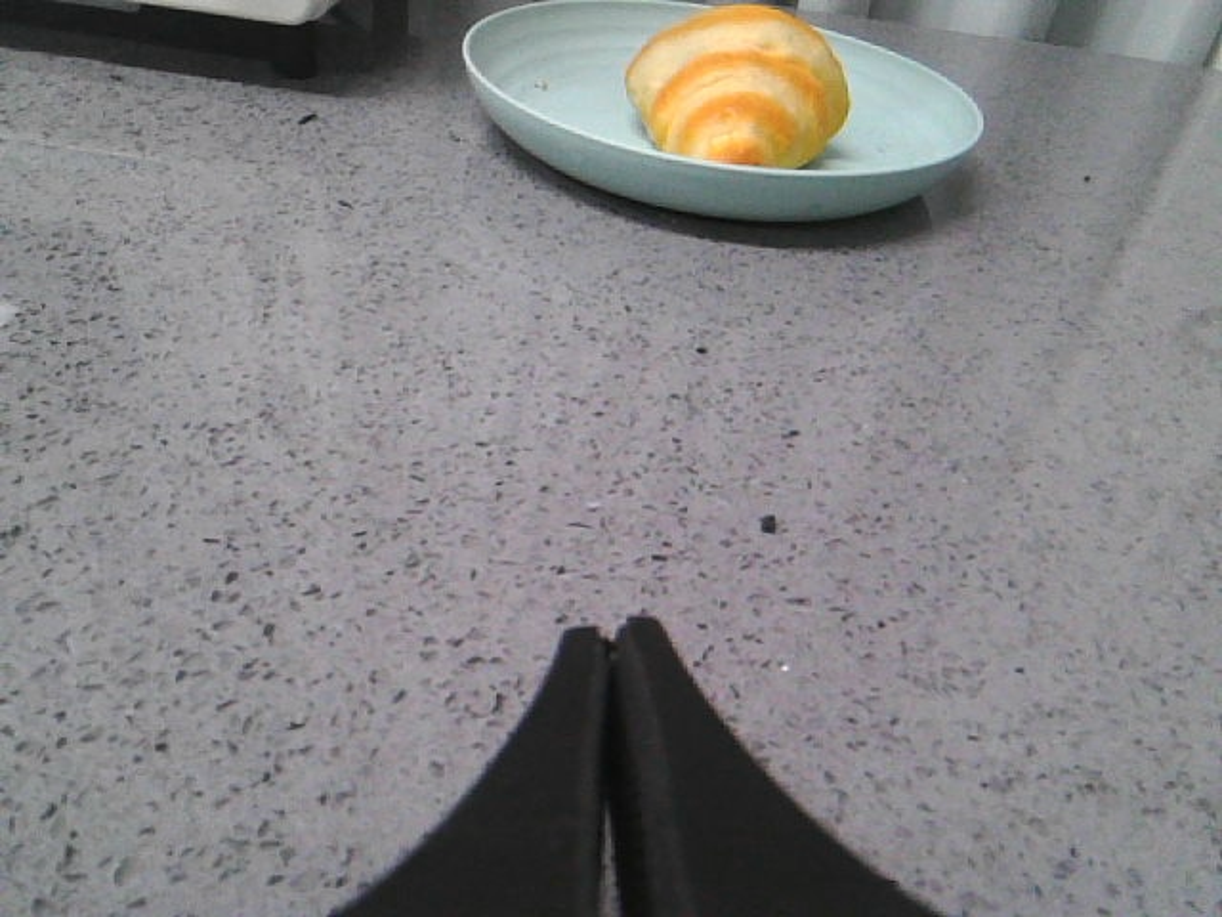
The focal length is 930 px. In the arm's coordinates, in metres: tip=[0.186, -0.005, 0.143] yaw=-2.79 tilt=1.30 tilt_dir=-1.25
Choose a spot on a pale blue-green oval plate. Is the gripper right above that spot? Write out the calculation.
Pale blue-green oval plate: at (552, 79)
Spot straight below the gripper: (604, 853)
Offset right in the image ≈ -0.020 m
Offset up in the image ≈ 0.343 m
Image right, in the arm's axes = (cos(yaw), sin(yaw)) = (cos(-2.79), sin(-2.79)) = (-0.939, -0.344)
Image up, in the arm's axes = (-sin(yaw), cos(yaw)) = (0.344, -0.939)
Move = offset right × image right + offset up × image up = -0.020 × (-0.939, -0.344) + 0.343 × (0.344, -0.939) = (0.137, -0.315) m
Goal = tip + move = (0.186, -0.005) + (0.137, -0.315) = (0.323, -0.320) m
Length of the move = √(0.137² + (-0.315)²) = 0.344 m
Lined up (within 0.02 m)? 0.344 ≥ 0.02, so no
